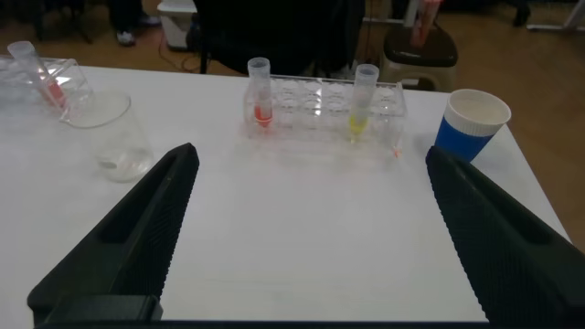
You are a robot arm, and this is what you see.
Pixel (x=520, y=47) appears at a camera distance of 215.3 cm.
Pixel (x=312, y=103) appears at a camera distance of 45.0 cm.
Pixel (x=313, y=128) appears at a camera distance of 47.8 cm.
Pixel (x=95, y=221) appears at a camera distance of 38.6 cm.
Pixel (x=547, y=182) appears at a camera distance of 131.6 cm.
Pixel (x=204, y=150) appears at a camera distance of 47.1 cm.
